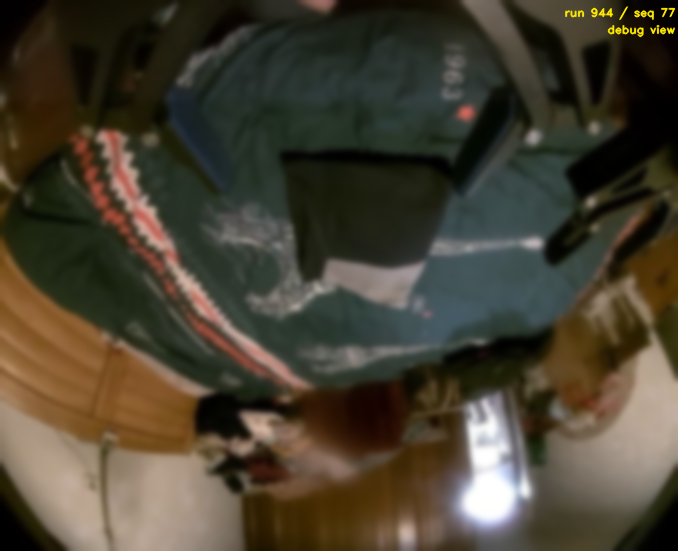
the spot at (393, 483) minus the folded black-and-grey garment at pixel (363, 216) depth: 1067 millimetres
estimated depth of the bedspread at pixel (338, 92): 286 millimetres
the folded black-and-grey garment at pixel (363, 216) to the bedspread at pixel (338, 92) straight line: 197 millimetres
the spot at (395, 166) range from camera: 350 millimetres
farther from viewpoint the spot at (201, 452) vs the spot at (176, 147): The spot at (201, 452)
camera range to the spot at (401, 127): 328 millimetres
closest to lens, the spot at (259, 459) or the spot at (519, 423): The spot at (259, 459)
